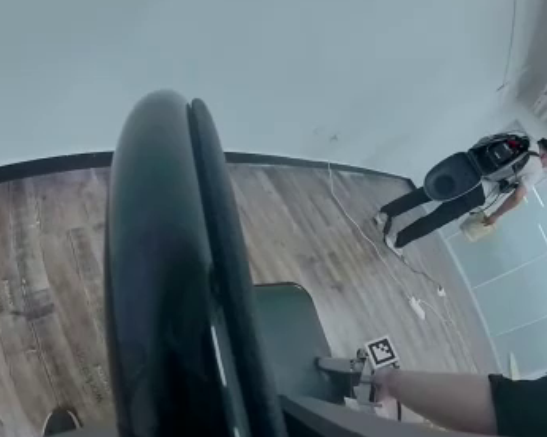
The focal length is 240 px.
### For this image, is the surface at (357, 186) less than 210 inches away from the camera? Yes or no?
yes

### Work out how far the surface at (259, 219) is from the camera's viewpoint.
51.9 inches

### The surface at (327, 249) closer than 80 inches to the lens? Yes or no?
yes

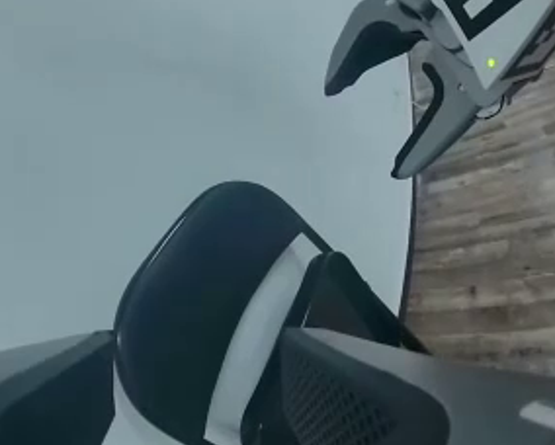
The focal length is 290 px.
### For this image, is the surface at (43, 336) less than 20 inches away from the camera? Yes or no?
yes

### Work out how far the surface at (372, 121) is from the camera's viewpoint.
51.6 inches

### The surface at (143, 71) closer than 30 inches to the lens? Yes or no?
yes

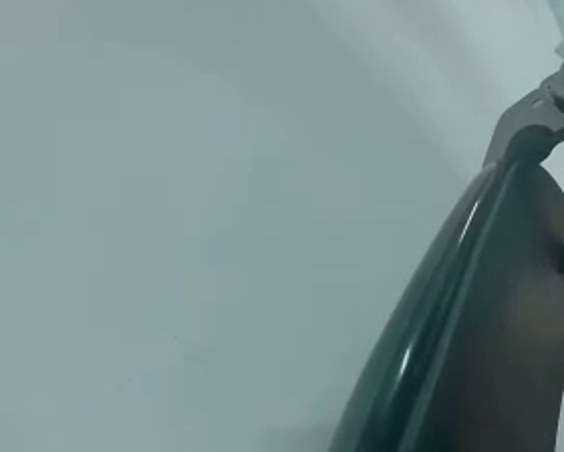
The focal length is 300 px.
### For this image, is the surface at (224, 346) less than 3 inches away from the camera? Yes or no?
no

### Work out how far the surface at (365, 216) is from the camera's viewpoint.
8.5 inches

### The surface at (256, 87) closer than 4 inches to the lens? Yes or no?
no

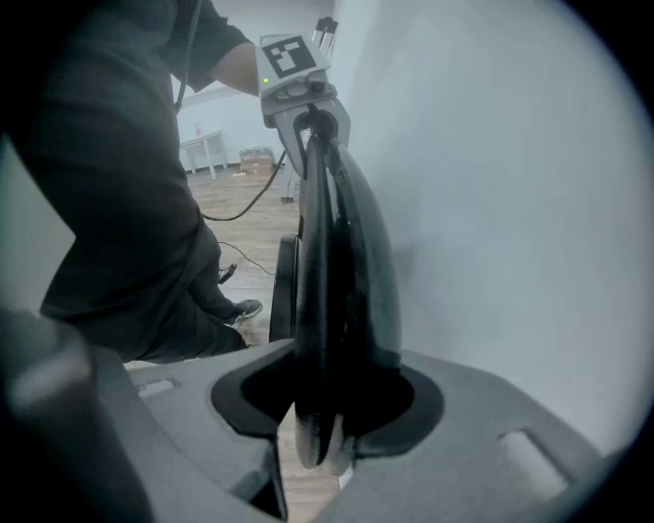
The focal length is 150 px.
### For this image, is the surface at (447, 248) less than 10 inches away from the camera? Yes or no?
yes

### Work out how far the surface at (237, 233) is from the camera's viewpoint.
53.6 inches

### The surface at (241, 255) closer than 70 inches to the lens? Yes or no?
yes

